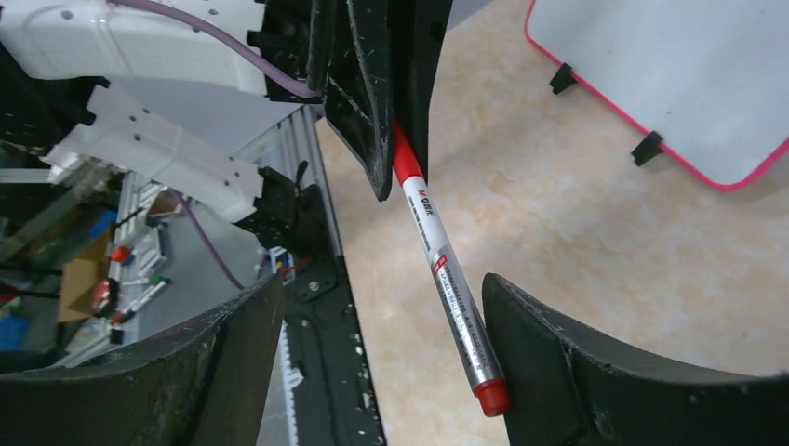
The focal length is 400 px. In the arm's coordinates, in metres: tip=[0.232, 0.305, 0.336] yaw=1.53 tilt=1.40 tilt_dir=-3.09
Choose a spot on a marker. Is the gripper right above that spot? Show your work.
Marker: at (480, 362)
Going straight down, the gripper lands at: (541, 386)
Offset right in the image ≈ 0.034 m (as if seen from straight overhead; perspective puts the point's pixel left of the landing spot)
Offset up in the image ≈ -0.034 m (as if seen from straight overhead; perspective puts the point's pixel above the landing spot)
Image right, in the arm's axes = (cos(yaw), sin(yaw)) = (cos(1.53), sin(1.53)) = (0.041, 0.999)
Image up, in the arm's axes = (-sin(yaw), cos(yaw)) = (-0.999, 0.041)
Move = offset right × image right + offset up × image up = 0.034 × (0.041, 0.999) + (-0.034) × (-0.999, 0.041) = (0.035, 0.033) m
New position = tip + move = (0.232, 0.305) + (0.035, 0.033) = (0.267, 0.338) m
Length of the move = √(0.035² + 0.033²) = 0.048 m
Lined up (within 0.02 m)? 0.048 ≥ 0.02, so no
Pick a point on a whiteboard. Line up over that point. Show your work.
Whiteboard: at (680, 60)
Going straight down, the gripper lands at: (541, 386)
Offset right in the image ≈ 0.192 m
Offset up in the image ≈ 0.266 m
Image right, in the arm's axes = (cos(yaw), sin(yaw)) = (cos(1.53), sin(1.53)) = (0.041, 0.999)
Image up, in the arm's axes = (-sin(yaw), cos(yaw)) = (-0.999, 0.041)
Move = offset right × image right + offset up × image up = 0.192 × (0.041, 0.999) + 0.266 × (-0.999, 0.041) = (-0.258, 0.203) m
New position = tip + move = (0.232, 0.305) + (-0.258, 0.203) = (-0.026, 0.508) m
Length of the move = √((-0.258)² + 0.203²) = 0.328 m
Lined up before moving (within 0.02 m)? 0.328 ≥ 0.02, so no
